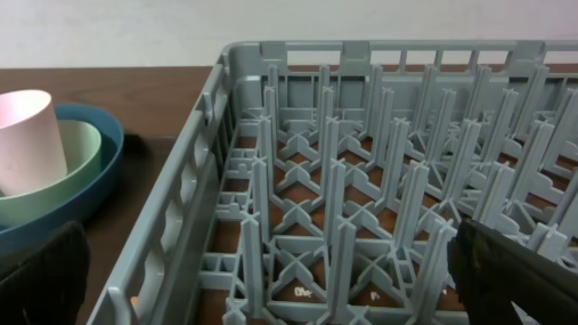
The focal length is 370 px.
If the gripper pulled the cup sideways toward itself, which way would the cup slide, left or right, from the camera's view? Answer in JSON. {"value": "right"}
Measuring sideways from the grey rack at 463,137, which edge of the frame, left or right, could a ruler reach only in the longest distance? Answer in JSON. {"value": "left"}
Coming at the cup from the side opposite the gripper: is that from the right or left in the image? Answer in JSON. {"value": "left"}
